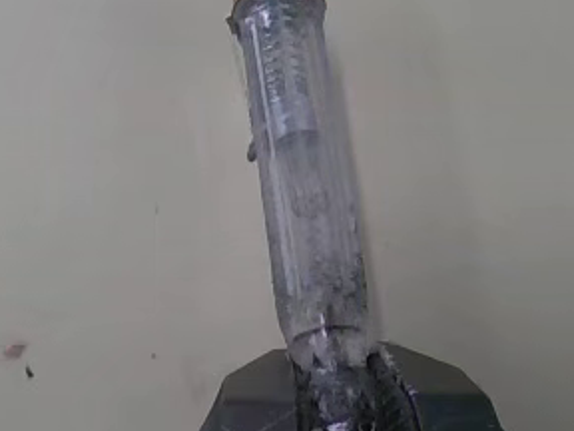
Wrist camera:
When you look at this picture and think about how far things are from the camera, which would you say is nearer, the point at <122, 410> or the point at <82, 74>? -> It's the point at <122, 410>.
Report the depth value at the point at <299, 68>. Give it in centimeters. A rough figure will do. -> 12 centimeters or so.
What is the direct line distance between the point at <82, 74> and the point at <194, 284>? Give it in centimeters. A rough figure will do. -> approx 4 centimeters
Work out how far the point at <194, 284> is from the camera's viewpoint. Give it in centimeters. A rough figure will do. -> 11 centimeters from the camera.
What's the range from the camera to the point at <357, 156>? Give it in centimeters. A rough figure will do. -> Roughly 13 centimeters.
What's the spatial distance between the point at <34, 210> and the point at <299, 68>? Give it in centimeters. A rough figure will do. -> 4 centimeters
